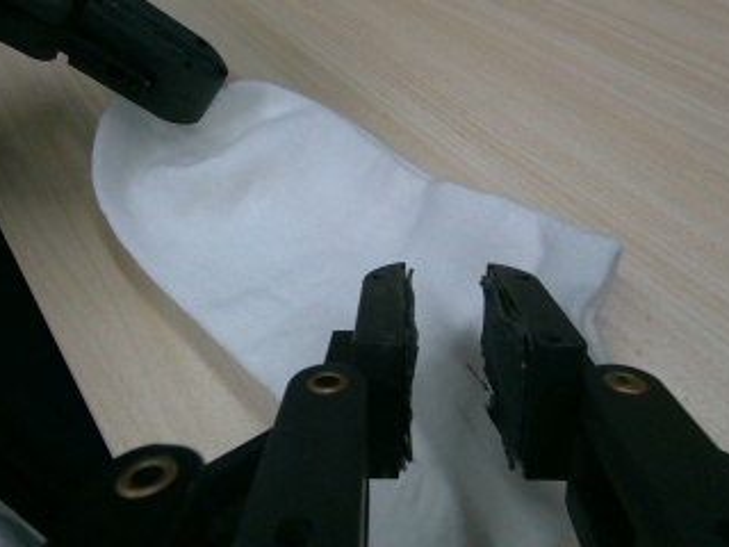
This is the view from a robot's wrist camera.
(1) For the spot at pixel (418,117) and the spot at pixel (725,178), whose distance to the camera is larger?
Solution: The spot at pixel (418,117)
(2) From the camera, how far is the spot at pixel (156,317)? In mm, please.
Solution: About 160 millimetres
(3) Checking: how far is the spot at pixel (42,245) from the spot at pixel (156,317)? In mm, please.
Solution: About 61 millimetres
